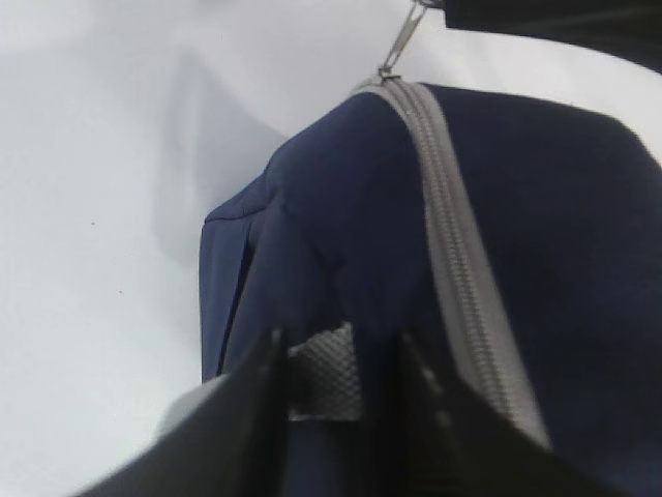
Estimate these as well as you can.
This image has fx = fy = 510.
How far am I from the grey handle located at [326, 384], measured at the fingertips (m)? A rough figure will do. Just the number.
0.02
